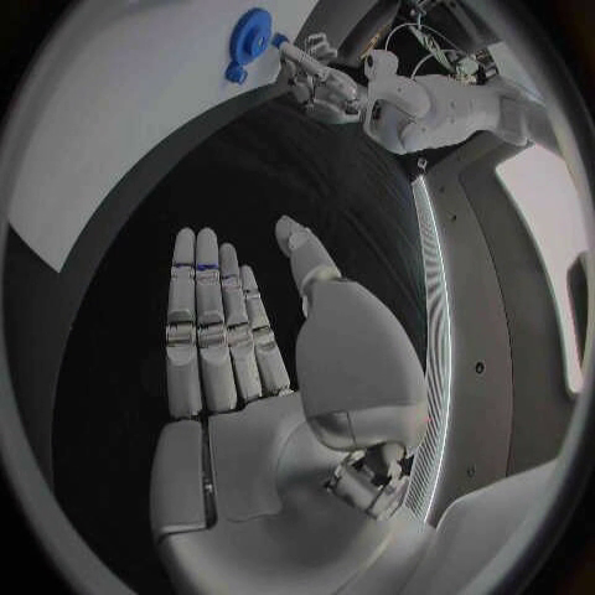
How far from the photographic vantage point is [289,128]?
0.94 meters

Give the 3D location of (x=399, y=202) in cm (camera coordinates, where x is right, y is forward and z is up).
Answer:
(118.0, 151.8, 84.3)

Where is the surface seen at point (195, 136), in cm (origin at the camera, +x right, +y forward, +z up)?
(-13.6, 16.9, 18.0)

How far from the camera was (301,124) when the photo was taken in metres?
1.01

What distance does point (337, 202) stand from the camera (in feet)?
3.28

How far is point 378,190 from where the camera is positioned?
4.344ft

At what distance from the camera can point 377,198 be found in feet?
4.17

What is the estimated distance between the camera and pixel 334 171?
1056mm

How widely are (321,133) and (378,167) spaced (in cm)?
77.2

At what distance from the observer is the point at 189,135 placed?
15.6 centimetres

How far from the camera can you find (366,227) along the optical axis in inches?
42.87

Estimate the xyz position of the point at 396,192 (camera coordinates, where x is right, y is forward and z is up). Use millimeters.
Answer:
(1157, 1533, 946)

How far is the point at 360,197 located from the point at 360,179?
197mm

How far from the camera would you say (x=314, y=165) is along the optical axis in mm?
973
